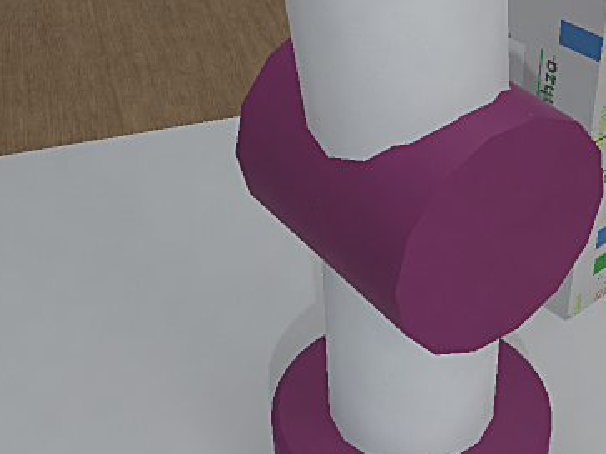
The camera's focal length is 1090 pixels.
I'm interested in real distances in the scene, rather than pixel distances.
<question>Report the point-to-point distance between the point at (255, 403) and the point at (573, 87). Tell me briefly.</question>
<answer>~24.0 centimeters</answer>
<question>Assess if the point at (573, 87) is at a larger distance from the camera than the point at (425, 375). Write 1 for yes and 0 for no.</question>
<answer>1</answer>
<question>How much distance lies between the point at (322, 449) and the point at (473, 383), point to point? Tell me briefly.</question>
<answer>Estimated: 8.3 centimeters.</answer>
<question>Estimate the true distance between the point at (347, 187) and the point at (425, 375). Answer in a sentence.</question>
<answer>I get 10.9 centimeters.</answer>
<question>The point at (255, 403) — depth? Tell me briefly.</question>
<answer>Maybe 59.9 centimeters.</answer>
